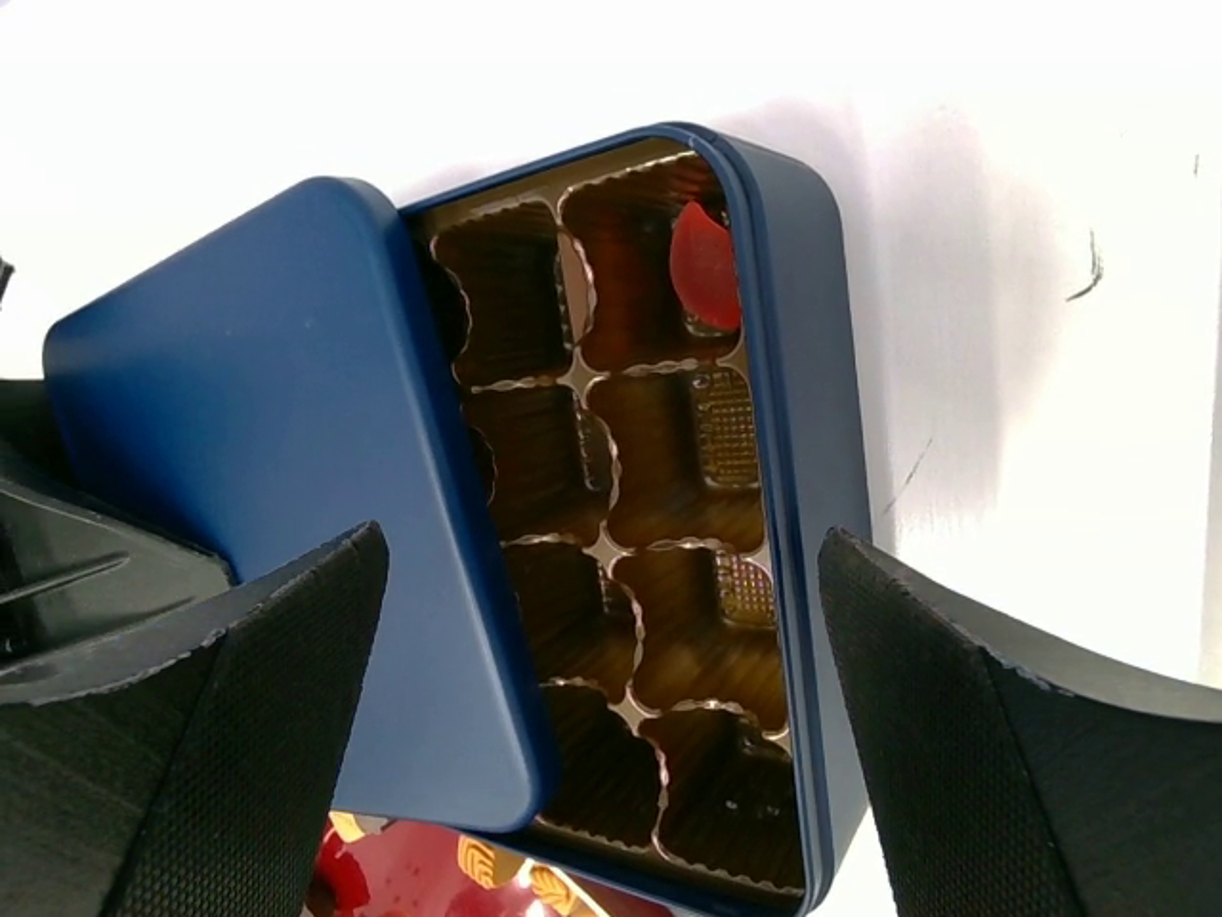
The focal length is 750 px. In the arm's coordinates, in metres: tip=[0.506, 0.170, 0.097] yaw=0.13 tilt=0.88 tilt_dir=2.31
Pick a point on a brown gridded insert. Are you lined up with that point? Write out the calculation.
Brown gridded insert: at (608, 411)
Where the gripper would land if lowered vertically: (735, 490)
Error right in the image ≈ -0.021 m
Error up in the image ≈ 0.023 m
Image right, in the arm's axes = (cos(yaw), sin(yaw)) = (cos(0.13), sin(0.13)) = (0.992, 0.130)
Image up, in the arm's axes = (-sin(yaw), cos(yaw)) = (-0.130, 0.992)
Move = error right * image right + error up * image up = -0.021 * (0.992, 0.130) + 0.023 * (-0.130, 0.992) = (-0.024, 0.020) m
Target = tip + move = (0.506, 0.170) + (-0.024, 0.020) = (0.482, 0.190) m
Distance to move = sqrt((-0.024)^2 + 0.020^2) = 0.031 m
Lined up (within 0.02 m)? 0.031 >= 0.02, so no
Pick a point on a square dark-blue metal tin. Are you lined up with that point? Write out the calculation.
Square dark-blue metal tin: at (231, 381)
Where the gripper would land if lowered vertically: (735, 490)
Error right in the image ≈ -0.128 m
Error up in the image ≈ 0.027 m
Image right, in the arm's axes = (cos(yaw), sin(yaw)) = (cos(0.13), sin(0.13)) = (0.992, 0.130)
Image up, in the arm's axes = (-sin(yaw), cos(yaw)) = (-0.130, 0.992)
Move = error right * image right + error up * image up = -0.128 * (0.992, 0.130) + 0.027 * (-0.130, 0.992) = (-0.130, 0.010) m
Target = tip + move = (0.506, 0.170) + (-0.130, 0.010) = (0.376, 0.180) m
Distance to move = sqrt((-0.130)^2 + 0.010^2) = 0.130 m
Lined up (within 0.02 m)? 0.130 >= 0.02, so no
